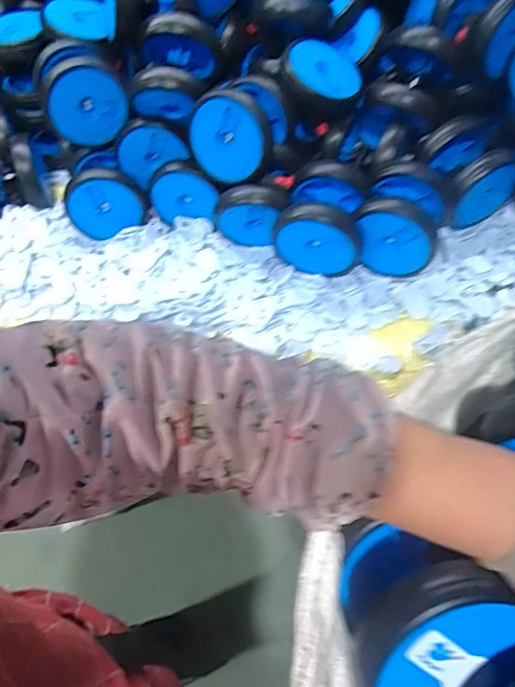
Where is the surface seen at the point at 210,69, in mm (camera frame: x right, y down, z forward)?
(-76, -444, 857)

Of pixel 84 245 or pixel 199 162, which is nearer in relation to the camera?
pixel 199 162

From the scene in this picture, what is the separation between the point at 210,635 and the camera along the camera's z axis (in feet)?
3.871

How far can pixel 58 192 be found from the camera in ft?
3.428

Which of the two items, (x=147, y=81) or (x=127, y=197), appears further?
(x=127, y=197)

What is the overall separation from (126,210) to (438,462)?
782mm

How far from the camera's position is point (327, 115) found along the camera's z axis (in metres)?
0.825

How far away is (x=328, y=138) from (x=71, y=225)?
18.27 inches

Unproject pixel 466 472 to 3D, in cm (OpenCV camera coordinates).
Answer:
(10.4, 6.4, 26.4)

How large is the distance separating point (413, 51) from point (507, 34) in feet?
0.446

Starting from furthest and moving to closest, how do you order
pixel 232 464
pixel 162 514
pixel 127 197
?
pixel 162 514 > pixel 127 197 > pixel 232 464

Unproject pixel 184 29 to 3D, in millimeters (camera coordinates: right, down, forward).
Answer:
(-107, -463, 780)

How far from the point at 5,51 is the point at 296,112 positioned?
52.6 cm

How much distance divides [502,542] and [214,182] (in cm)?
69.3

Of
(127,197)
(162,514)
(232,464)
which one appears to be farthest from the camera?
(162,514)

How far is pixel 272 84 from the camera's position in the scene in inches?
32.68

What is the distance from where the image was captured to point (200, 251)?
86.3 cm

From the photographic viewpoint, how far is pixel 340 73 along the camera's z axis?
2.681 ft

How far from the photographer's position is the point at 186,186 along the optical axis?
2.811 feet

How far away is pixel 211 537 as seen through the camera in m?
1.298

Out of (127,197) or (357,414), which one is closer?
(357,414)

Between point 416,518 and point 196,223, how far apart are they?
717mm

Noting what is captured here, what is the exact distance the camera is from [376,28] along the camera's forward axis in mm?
916
